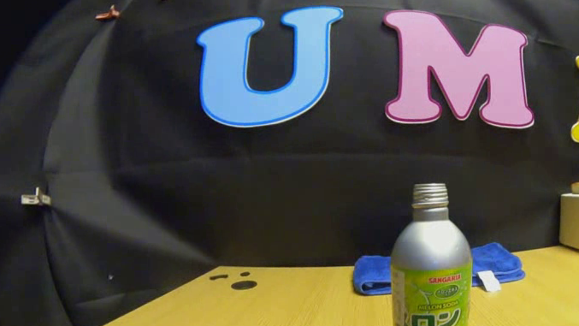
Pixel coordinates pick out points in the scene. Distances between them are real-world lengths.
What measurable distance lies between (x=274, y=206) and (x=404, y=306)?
0.421m

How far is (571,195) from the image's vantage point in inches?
16.35

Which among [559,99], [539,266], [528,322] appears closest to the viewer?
[528,322]

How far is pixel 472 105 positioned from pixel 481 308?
0.434 metres

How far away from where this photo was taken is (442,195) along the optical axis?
166mm

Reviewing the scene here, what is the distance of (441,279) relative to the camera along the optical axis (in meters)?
0.139

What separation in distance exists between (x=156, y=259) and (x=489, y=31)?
97.5cm

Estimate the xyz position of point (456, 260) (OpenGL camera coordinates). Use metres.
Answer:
(0.104, -0.070, -0.142)

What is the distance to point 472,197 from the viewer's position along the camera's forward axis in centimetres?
48.6

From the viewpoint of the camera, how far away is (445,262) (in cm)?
14.2

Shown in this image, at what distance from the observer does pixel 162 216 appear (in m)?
0.592

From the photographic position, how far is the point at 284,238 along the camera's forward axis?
56.4 cm

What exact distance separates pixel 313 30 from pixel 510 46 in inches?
17.29

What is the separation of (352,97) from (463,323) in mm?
464

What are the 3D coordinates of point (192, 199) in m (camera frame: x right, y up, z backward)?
(-0.219, -0.079, -0.584)

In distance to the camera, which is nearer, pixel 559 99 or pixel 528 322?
pixel 528 322

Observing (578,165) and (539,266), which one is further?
(578,165)

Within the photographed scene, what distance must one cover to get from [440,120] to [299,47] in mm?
330

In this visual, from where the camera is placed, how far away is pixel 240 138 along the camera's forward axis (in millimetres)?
556

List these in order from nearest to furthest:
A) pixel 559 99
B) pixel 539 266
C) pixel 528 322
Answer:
pixel 528 322, pixel 539 266, pixel 559 99

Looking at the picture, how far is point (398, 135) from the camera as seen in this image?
19.64 inches

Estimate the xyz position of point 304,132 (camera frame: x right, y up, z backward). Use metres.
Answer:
(0.027, 0.067, -0.532)

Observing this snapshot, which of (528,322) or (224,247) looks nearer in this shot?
(528,322)
